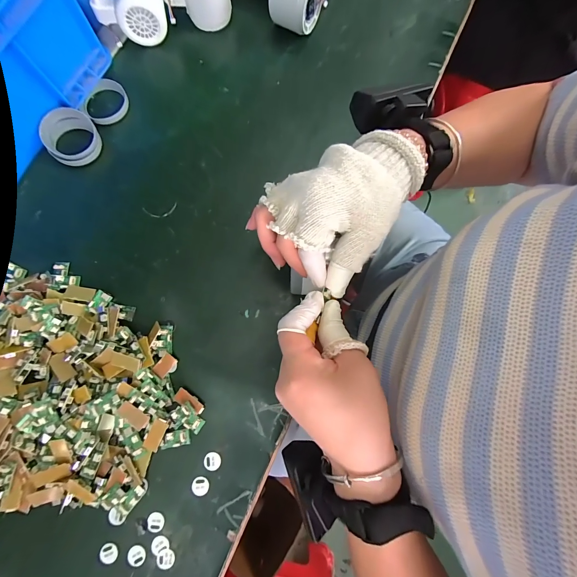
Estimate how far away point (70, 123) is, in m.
0.335
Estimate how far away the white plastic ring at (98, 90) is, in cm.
37.2
